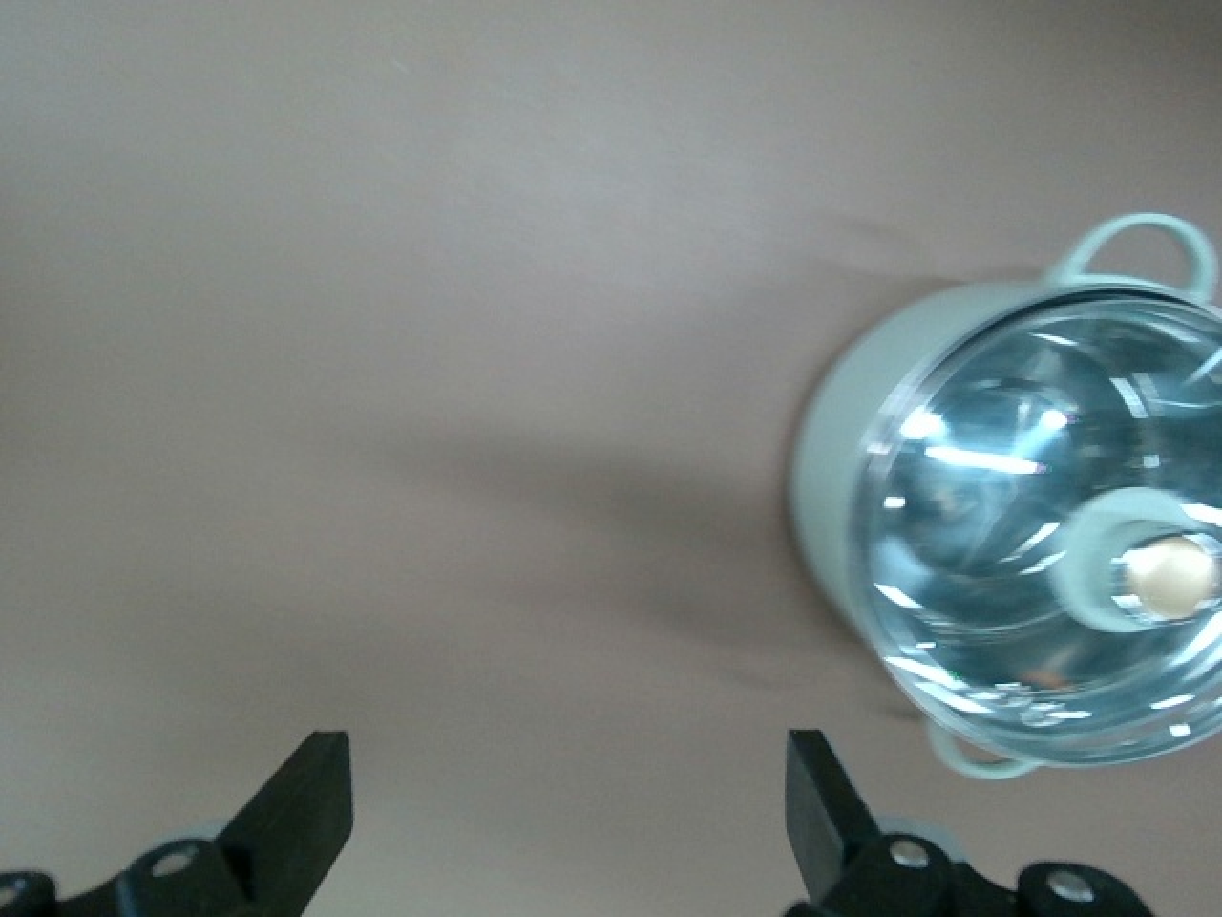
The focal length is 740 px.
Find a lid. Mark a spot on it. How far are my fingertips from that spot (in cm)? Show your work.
Where the fingertips would meet: at (570, 746), depth ≈ 16.4 cm
Lid: at (1096, 616), depth ≈ 34.1 cm
Ahead = object depth - fingertip depth = 34.1 - 16.4 = 17.7 cm
Right of the fingertips ≈ 23.4 cm
Down from the fingertips ≈ 0.7 cm
Straight-line distance = √(ahead² + right² + down²) = √(17.7² + 23.4² + 0.7²) = 29.3 cm
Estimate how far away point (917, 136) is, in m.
0.463
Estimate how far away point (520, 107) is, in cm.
45.7
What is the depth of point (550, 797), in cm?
54.8
